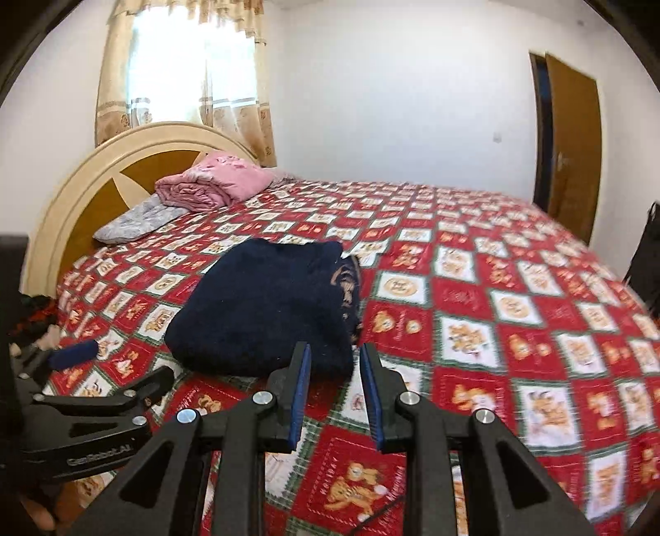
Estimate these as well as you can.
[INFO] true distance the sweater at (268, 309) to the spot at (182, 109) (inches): 62.7
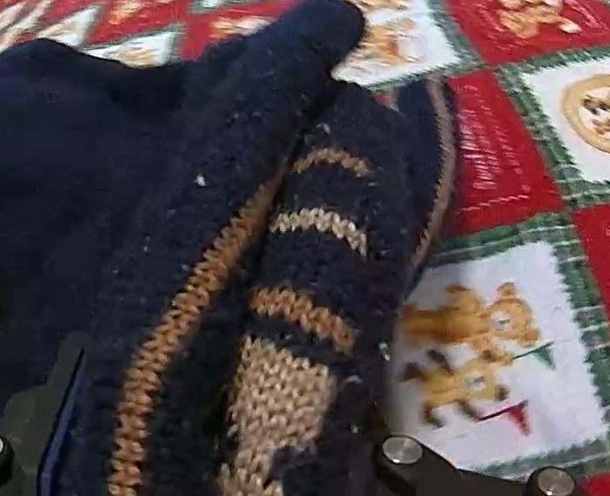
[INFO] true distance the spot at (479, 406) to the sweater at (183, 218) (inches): 4.5
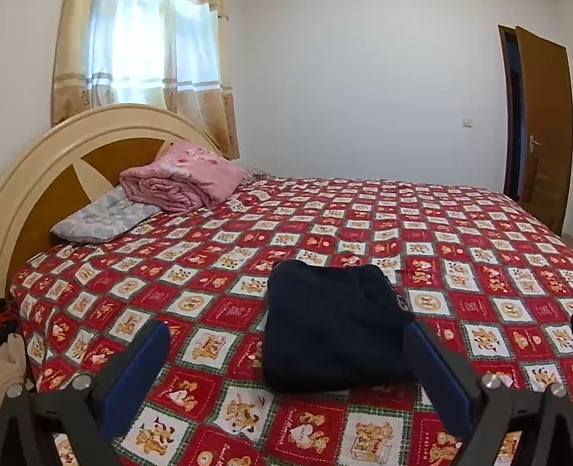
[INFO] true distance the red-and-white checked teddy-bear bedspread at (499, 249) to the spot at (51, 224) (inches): 62.6
